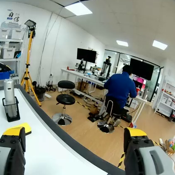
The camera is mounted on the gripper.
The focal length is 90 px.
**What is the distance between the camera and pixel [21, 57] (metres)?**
1.40

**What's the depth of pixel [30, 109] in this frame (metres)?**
0.42

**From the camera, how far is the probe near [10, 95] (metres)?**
0.26

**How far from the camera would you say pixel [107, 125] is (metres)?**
1.58

